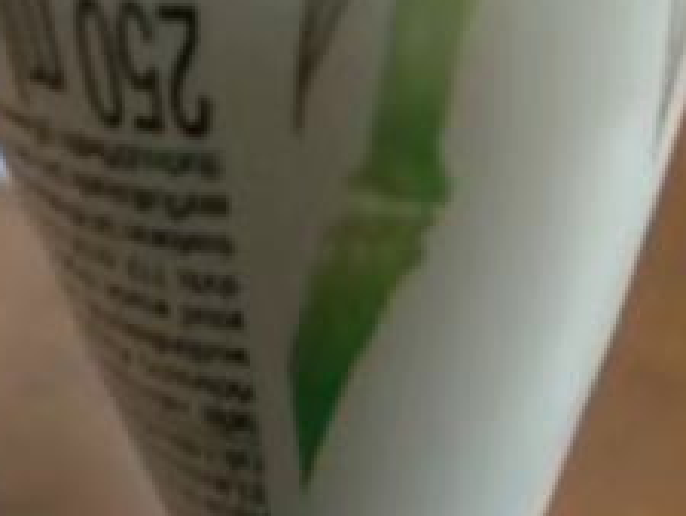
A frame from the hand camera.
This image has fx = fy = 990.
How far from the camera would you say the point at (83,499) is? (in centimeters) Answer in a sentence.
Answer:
The point at (83,499) lies at roughly 31.4 cm from the camera.
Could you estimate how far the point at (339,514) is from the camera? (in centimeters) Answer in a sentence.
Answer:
From the look of it, the point at (339,514) is 6.4 cm from the camera.
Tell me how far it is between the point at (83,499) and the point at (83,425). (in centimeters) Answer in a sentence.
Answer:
distance from the point at (83,499) to the point at (83,425) is roughly 2.2 cm
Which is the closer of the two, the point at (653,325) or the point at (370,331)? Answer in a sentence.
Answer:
The nearer to the camera, of the point at (653,325) and the point at (370,331), is the point at (370,331).
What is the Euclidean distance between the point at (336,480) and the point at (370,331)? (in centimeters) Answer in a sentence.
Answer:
Going straight from the point at (336,480) to the point at (370,331) covers 1.1 cm.
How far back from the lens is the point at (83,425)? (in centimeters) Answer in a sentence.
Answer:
Seen from the camera, the point at (83,425) lies at a depth of 31.8 cm.
